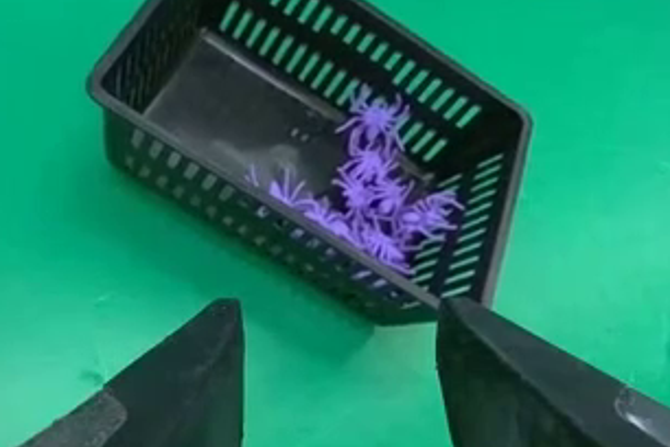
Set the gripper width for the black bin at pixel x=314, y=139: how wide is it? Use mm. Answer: roughly 107 mm
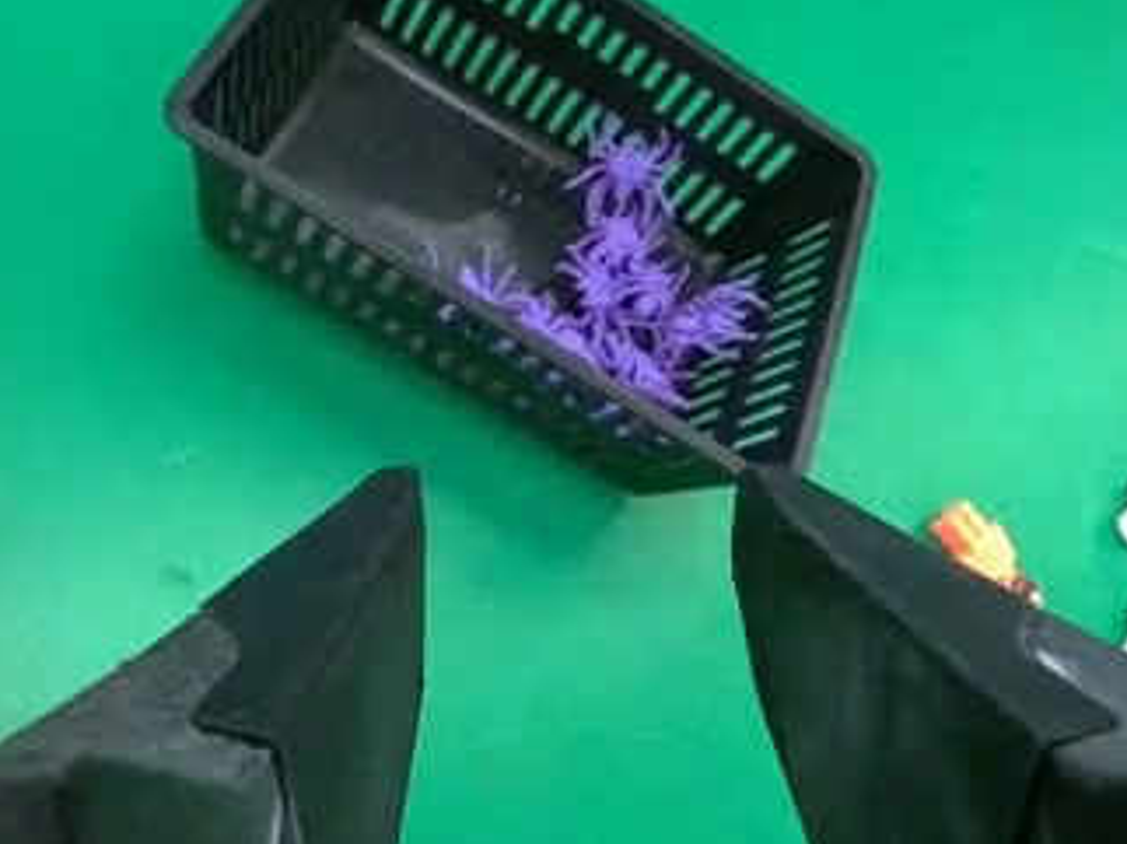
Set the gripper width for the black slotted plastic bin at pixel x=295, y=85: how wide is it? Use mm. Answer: roughly 108 mm
